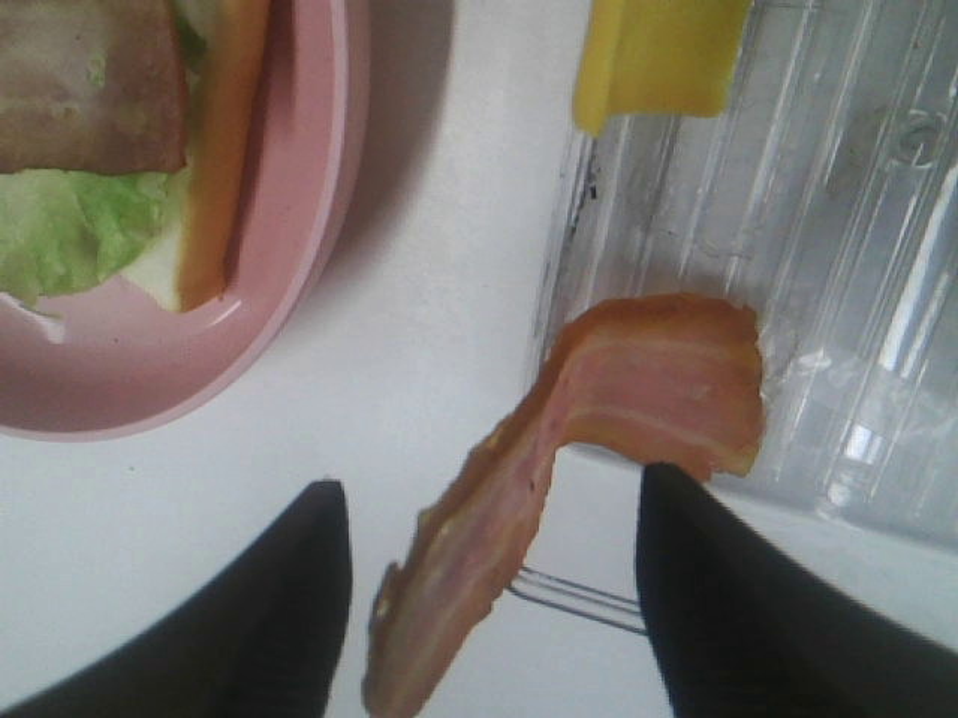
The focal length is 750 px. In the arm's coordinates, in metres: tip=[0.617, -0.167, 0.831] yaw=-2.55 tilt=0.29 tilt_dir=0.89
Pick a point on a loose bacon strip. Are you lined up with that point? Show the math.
Loose bacon strip: at (636, 395)
Going straight down, the gripper lands at: (480, 526)
Gap right in the image ≈ 0.021 m
Gap up in the image ≈ -0.010 m, after correcting for the viewing angle (in raw pixels, the point is above the landing spot)
Image right, in the arm's axes = (cos(yaw), sin(yaw)) = (cos(-2.55), sin(-2.55)) = (-0.830, -0.558)
Image up, in the arm's axes = (-sin(yaw), cos(yaw)) = (0.558, -0.830)
Move = gap right × image right + gap up × image up = 0.021 × (-0.830, -0.558) + (-0.010) × (0.558, -0.830) = (-0.023, -0.003) m
Target = tip + move = (0.617, -0.167) + (-0.023, -0.003) = (0.594, -0.170) m
Length of the move = √((-0.023)² + (-0.003)²) = 0.023 m
Lined up (within 0.02 m)? 0.023 ≥ 0.02, so no
